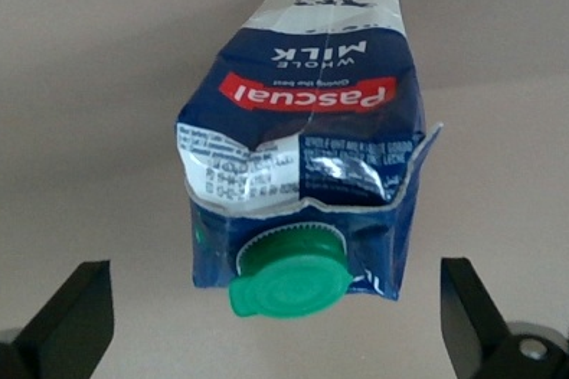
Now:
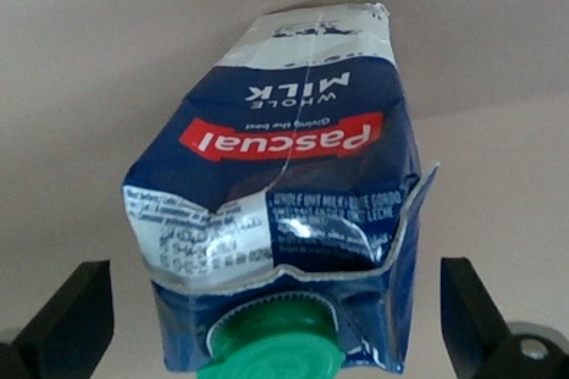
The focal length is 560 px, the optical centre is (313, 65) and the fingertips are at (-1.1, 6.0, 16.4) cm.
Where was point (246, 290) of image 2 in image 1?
[276, 216]
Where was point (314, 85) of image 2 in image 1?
[334, 50]
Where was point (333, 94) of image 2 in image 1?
[351, 59]
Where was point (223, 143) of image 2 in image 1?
[255, 95]
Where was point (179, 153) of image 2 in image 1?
[219, 100]
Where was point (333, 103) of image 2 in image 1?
[351, 66]
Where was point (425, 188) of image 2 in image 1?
[429, 143]
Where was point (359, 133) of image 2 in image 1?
[375, 94]
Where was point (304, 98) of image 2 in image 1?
[325, 61]
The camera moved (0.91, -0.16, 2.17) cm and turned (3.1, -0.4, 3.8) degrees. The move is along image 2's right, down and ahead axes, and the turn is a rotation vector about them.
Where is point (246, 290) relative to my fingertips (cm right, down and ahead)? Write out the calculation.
Match in image 1: (276, 216)
Lens distortion: small
With the camera's turn undone = (276, 216) rotated by (-3.1, 0.4, -3.8) degrees = (291, 251)
Parallax in x = 291 − 246 = 45 px
Pixels from centre = 291 − 313 = -22 px
Depth = (focal length × move right − pixels from centre × move ahead) ÷ parallax = (560 × 0.91 − (-22) × 2.17) ÷ 45 = (509.6 − (-47.74)) ÷ 45 = 557.34 ÷ 45 = 12.4 cm
Right of the camera = (x − centre x) × depth ÷ focal length = (246 − 313) × 12.4 ÷ 560 = -1.5 cm
Down from the camera = (y − centre y) × depth ÷ focal length = (290 − 65) × 12.4 ÷ 560 = 5.0 cm
From the fingertips = (right, down, depth) − fingertips = (-1.5, 5.0, 12.4) − (-1.1, 6.0, 16.4) = (-0.4, -1.0, -4.0) cm
If I closed now, would that point be between the fingertips? maybe
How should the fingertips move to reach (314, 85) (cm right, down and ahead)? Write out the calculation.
Match in image 1: (334, 50)
Lens distortion: small
With the camera's turn undone = (334, 50) rotated by (-3.1, 0.4, -3.8) degrees = (338, 79)
Parallax in x = 338 − 314 = 24 px
Pixels from centre = 338 − 313 = 25 px
Depth = (focal length × move right − pixels from centre × move ahead) ÷ parallax = (560 × 0.91 − 25 × 2.17) ÷ 24 = (509.6 − 54.25) ÷ 24 = 455.35 ÷ 24 = 19.0 cm
Right of the camera = (x − centre x) × depth ÷ focal length = (314 − 313) × 19.0 ÷ 560 = 0.0 cm
Down from the camera = (y − centre y) × depth ÷ focal length = (85 − 65) × 19.0 ÷ 560 = 0.7 cm
From the fingertips = (right, down, depth) − fingertips = (0.0, 0.7, 19.0) − (-1.1, 6.0, 16.4) = (1.1, -5.3, 2.6) cm
If I closed now, would that point be between the fingertips? no
